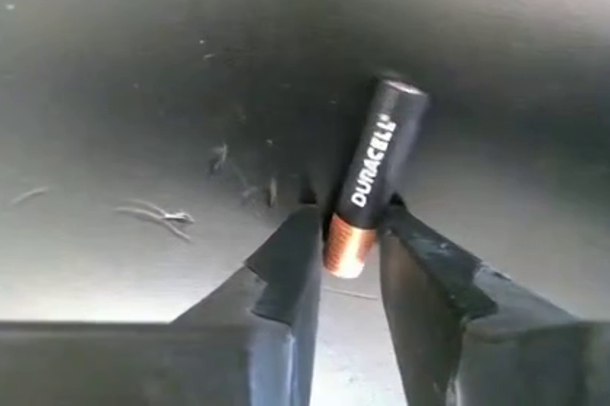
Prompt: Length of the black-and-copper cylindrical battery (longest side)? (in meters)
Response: 0.044 metres

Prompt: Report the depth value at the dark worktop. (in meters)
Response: 0.089 metres

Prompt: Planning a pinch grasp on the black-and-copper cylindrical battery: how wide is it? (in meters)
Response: 0.010 metres

